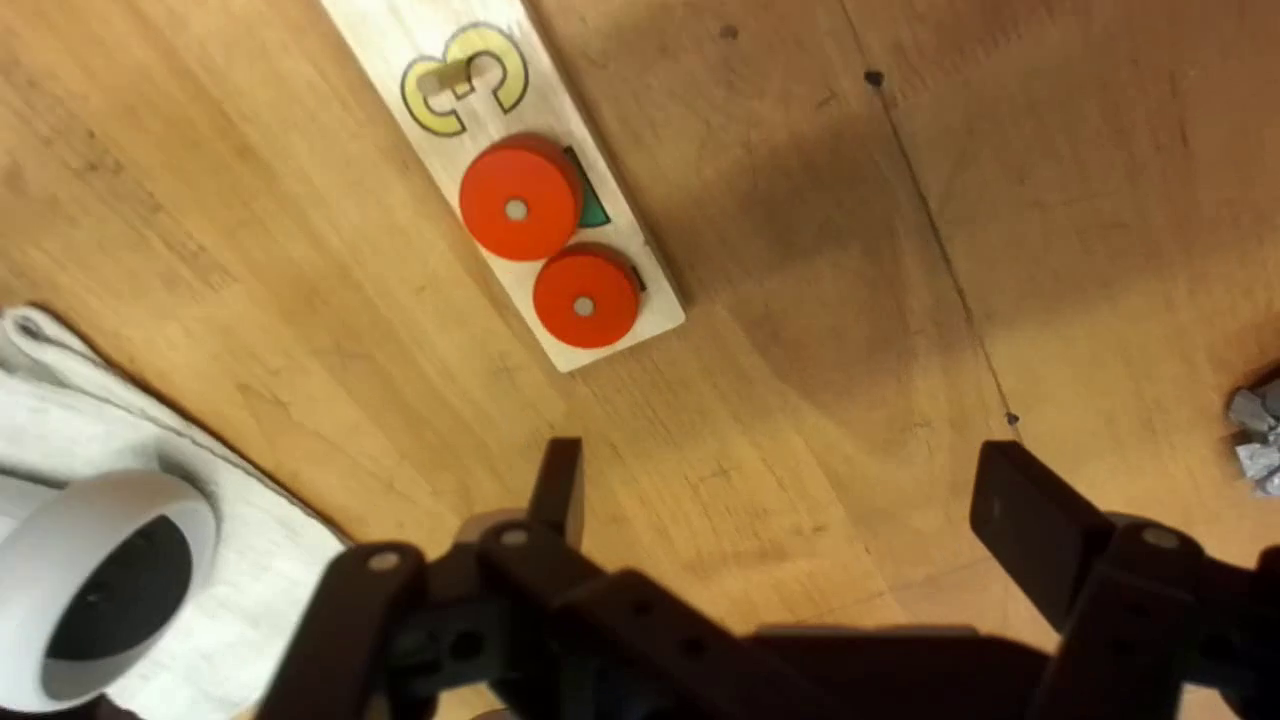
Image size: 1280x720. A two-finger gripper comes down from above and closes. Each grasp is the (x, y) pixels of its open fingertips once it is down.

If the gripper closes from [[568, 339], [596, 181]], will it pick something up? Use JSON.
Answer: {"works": false, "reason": "finger_hits_object"}

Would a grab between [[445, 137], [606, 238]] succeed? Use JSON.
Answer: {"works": true}

